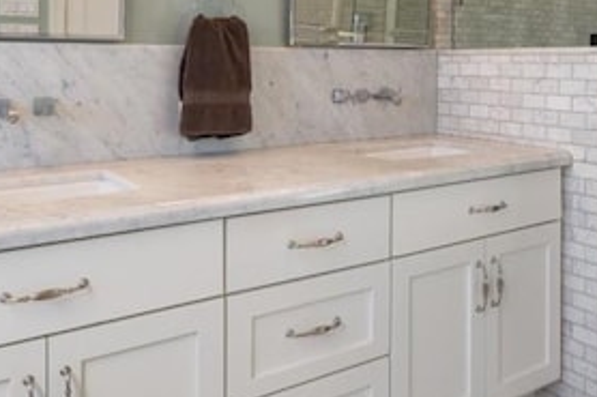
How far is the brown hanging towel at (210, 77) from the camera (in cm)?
204.3
